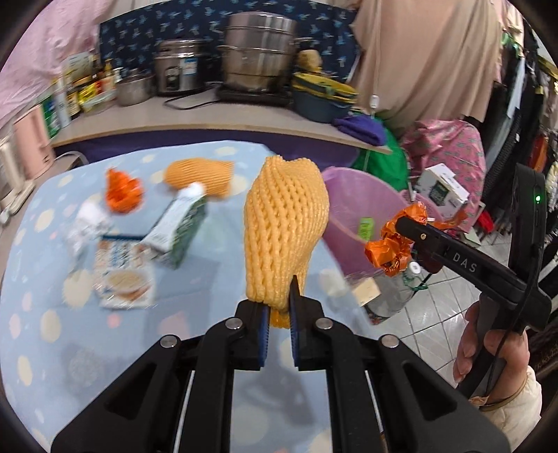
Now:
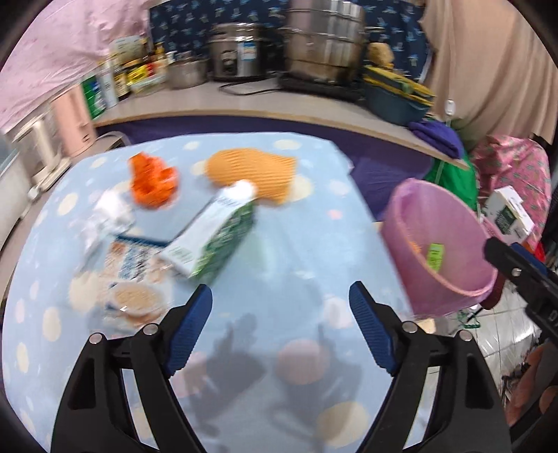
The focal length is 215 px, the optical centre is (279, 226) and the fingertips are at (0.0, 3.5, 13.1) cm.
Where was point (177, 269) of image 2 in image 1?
[157, 249]
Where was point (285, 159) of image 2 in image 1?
[225, 163]
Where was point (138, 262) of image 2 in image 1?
[122, 254]
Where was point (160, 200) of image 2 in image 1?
[131, 206]
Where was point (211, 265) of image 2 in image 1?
[180, 244]
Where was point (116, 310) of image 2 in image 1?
[112, 292]
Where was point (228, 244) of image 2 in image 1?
[190, 228]
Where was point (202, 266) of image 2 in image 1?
[174, 244]
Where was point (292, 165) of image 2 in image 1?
[230, 167]
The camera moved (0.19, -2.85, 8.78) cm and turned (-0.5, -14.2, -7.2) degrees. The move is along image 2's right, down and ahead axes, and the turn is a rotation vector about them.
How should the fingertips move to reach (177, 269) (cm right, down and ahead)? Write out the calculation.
In image 1: (157, 249)
Lens distortion: too large to triangulate
Depth by eye ≈ 17.8 cm
Right of the camera ≈ -9.3 cm
Down from the camera ≈ 4.0 cm
From the fingertips = (right, down, depth) - fingertips = (-9.3, 4.0, 17.8) - (0.0, 3.5, 13.1) = (-9.3, 0.5, 4.7) cm
Would the fingertips close on that exact spot? no
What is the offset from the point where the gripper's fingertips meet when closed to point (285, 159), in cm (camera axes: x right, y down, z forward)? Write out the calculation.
In image 1: (225, 163)
Lens distortion: small
Corrected for the turn = (225, 163) rotated by (0.5, 14.2, 7.2) degrees = (287, 160)
Shift in x = 287 - 285 = 2 px, too small to triangulate
Depth by eye ≈ 26.9 cm
Right of the camera ≈ 0.9 cm
Down from the camera ≈ -8.7 cm
From the fingertips = (right, down, depth) - fingertips = (0.9, -8.7, 26.9) - (0.0, 3.5, 13.1) = (0.9, -12.2, 13.8) cm
Would the fingertips close on that exact spot? no
